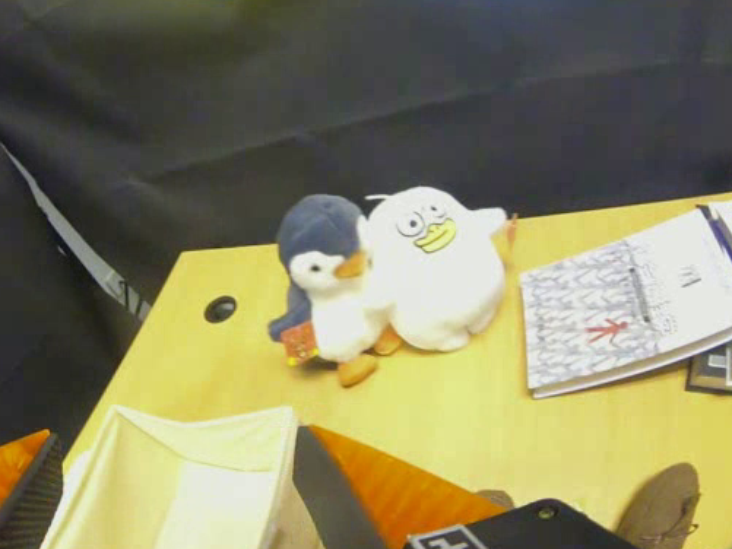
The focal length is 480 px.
Prompt: What's the z-distance of the point at (218, 310) from the camera? Use inches. Answer in JSON.
Response: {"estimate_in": 28.9}

Prompt: Locate a cream storage box with one point. Answer in JSON.
Response: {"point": [178, 536]}

